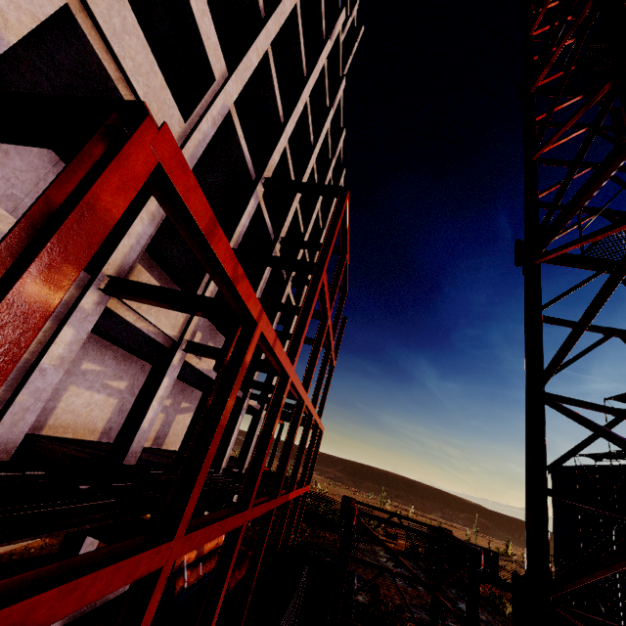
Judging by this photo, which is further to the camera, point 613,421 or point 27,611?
point 613,421

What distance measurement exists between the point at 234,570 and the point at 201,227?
15.0 metres

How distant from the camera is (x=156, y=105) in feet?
25.3

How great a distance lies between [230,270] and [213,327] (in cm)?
1696

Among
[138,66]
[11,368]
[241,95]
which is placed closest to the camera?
[11,368]

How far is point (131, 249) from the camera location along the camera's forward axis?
7.71 meters

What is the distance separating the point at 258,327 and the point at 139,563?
3.88 metres

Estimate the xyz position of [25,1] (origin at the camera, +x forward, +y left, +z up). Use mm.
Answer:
(4801, 4403, 4778)

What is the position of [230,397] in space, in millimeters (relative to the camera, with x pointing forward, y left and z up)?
(5660, 1495, -1530)

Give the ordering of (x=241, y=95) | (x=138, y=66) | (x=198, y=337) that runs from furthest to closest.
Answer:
1. (x=198, y=337)
2. (x=241, y=95)
3. (x=138, y=66)

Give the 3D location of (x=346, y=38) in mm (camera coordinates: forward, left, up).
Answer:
(38250, -4124, 33529)

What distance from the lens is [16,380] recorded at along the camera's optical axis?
5.91 meters

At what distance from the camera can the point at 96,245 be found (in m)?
2.50

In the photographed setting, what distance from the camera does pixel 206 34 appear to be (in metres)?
8.91

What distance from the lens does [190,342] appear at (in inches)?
425

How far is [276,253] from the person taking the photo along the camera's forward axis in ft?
57.1

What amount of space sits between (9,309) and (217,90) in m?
10.6

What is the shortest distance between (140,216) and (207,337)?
43.9 ft

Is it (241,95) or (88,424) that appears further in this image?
(241,95)

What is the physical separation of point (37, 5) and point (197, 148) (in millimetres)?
4421

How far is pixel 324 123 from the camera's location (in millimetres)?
21438

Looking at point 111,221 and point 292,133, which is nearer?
point 111,221

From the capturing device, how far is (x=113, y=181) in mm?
2531
